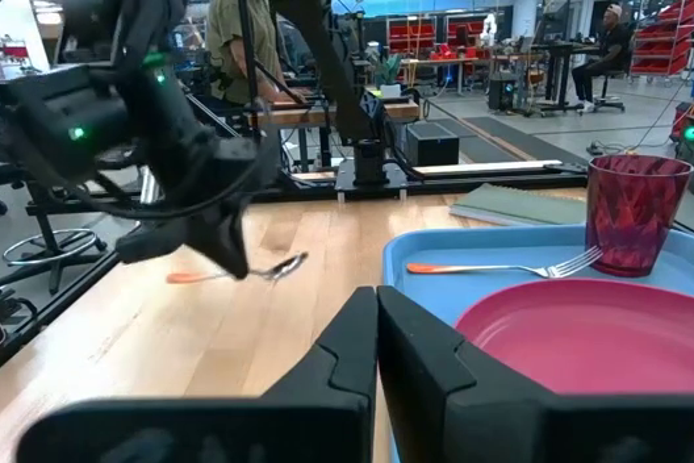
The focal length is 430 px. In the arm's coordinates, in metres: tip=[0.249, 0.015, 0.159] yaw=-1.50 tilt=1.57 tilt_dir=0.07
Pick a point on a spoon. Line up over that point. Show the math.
Spoon: at (281, 270)
Spot straight below the gripper: below the image
Offset right in the image ~ -0.092 m
Offset up in the image ~ 0.368 m
Image right, in the arm's axes = (cos(yaw), sin(yaw)) = (cos(-1.50), sin(-1.50)) = (0.071, -0.997)
Image up, in the arm's axes = (-sin(yaw), cos(yaw)) = (0.997, 0.071)
Move = offset right * image right + offset up * image up = -0.092 * (0.071, -0.997) + 0.368 * (0.997, 0.071) = (0.360, 0.118) m
Target = tip + move = (0.249, 0.015) + (0.360, 0.118) = (0.609, 0.133) m
Distance to move = sqrt(0.360**2 + 0.118**2) = 0.379 m
Lined up before the move (within 0.02 m)? 0.379 >= 0.02, so no
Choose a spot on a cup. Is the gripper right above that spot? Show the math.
Cup: at (638, 183)
Spot straight below the gripper: below the image
Offset right in the image ~ 0.280 m
Offset up in the image ~ 0.312 m
Image right, in the arm's axes = (cos(yaw), sin(yaw)) = (cos(-1.50), sin(-1.50)) = (0.071, -0.997)
Image up, in the arm's axes = (-sin(yaw), cos(yaw)) = (0.997, 0.071)
Move = offset right * image right + offset up * image up = 0.280 * (0.071, -0.997) + 0.312 * (0.997, 0.071) = (0.331, -0.257) m
Target = tip + move = (0.249, 0.015) + (0.331, -0.257) = (0.580, -0.242) m
Distance to move = sqrt(0.331**2 + (-0.257)**2) = 0.419 m
Lined up (within 0.02 m)? 0.419 >= 0.02, so no
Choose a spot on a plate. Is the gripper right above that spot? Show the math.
Plate: at (597, 336)
Spot straight below the gripper: below the image
Offset right in the image ~ 0.192 m
Offset up in the image ~ 0.202 m
Image right, in the arm's axes = (cos(yaw), sin(yaw)) = (cos(-1.50), sin(-1.50)) = (0.071, -0.997)
Image up, in the arm's axes = (-sin(yaw), cos(yaw)) = (0.997, 0.071)
Move = offset right * image right + offset up * image up = 0.192 * (0.071, -0.997) + 0.202 * (0.997, 0.071) = (0.215, -0.177) m
Target = tip + move = (0.249, 0.015) + (0.215, -0.177) = (0.464, -0.162) m
Distance to move = sqrt(0.215**2 + (-0.177)**2) = 0.278 m
Lined up (within 0.02 m)? 0.278 >= 0.02, so no
